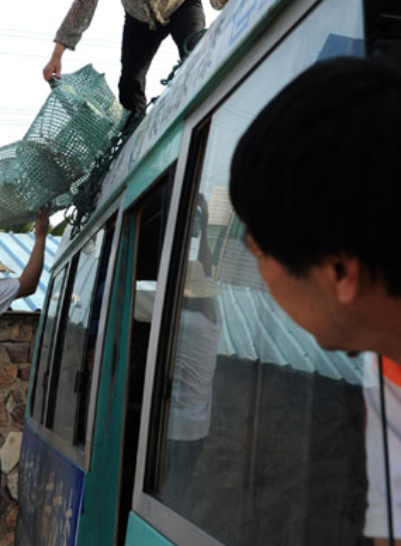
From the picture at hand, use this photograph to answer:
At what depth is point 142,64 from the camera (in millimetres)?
4555

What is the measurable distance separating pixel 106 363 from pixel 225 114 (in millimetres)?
1421

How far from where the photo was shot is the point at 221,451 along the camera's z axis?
5.91 feet

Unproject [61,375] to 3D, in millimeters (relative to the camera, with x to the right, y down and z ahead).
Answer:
(-717, 525, 4637)

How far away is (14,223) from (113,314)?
1584 mm

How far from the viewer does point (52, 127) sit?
4198 millimetres

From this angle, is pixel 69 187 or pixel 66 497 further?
pixel 69 187

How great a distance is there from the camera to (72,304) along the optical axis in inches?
183

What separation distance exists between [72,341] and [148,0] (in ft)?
5.53

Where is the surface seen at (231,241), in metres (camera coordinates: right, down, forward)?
(0.07, -0.07, 1.91)

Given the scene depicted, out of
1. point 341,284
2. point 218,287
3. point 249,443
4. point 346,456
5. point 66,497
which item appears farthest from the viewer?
point 66,497

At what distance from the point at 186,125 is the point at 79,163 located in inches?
74.3

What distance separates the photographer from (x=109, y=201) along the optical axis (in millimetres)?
3761

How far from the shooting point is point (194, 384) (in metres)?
2.07

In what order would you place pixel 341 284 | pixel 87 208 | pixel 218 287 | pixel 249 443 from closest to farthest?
1. pixel 341 284
2. pixel 249 443
3. pixel 218 287
4. pixel 87 208

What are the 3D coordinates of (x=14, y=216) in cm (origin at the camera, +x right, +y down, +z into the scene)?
(-94, -29, 458)

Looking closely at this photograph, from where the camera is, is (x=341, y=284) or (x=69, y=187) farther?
(x=69, y=187)

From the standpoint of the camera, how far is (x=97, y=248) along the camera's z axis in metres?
4.01

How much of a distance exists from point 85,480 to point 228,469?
1480 mm

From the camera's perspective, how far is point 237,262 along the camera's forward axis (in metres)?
1.86

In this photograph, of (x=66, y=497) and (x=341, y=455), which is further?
(x=66, y=497)

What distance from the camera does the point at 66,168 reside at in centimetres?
432

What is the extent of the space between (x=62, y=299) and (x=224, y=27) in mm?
3095
